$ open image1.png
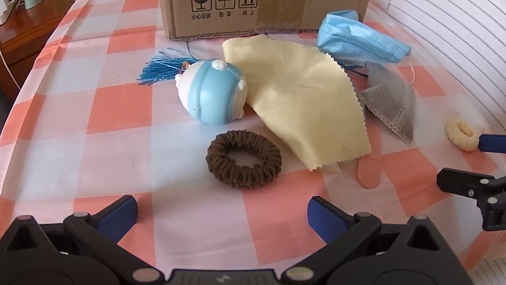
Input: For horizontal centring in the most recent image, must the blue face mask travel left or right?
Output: Left.
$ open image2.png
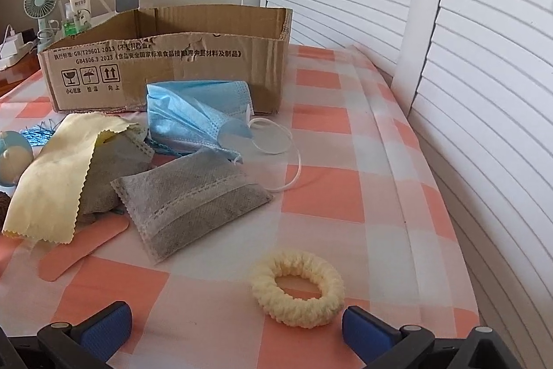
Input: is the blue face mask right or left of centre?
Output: Left.
